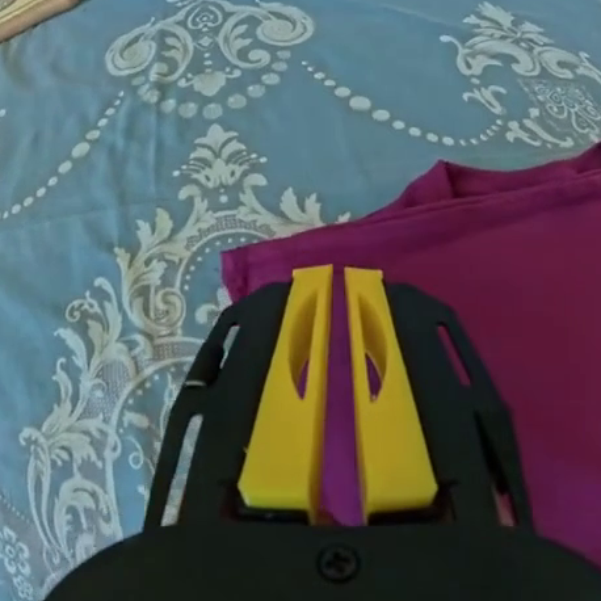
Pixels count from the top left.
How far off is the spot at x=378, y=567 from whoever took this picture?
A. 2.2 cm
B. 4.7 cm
B
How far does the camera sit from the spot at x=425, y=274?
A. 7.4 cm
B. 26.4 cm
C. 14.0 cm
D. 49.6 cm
B
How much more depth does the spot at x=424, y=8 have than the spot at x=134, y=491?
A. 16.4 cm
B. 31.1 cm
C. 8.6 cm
A
